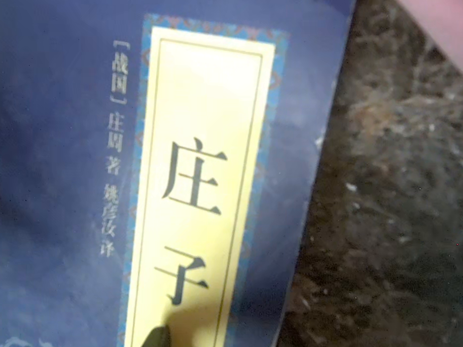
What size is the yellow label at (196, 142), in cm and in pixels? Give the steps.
Actual size ~ 7.3 cm
Opposite edges: (168, 324), (214, 35)
Apparent size = sqrt((214 - 168)**2 + (324 - 35)**2) = 293 px
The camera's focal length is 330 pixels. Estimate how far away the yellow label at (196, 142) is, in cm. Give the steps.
Depth = focal length * actual size / apparent size = 330 * 7.3 / 293 = 8.2 cm
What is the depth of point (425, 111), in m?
0.076
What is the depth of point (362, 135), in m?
0.081
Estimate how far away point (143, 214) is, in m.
0.091
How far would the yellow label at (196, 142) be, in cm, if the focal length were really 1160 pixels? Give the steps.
Depth = focal length * actual size / apparent size = 1160 * 7.3 / 293 = 28.9 cm
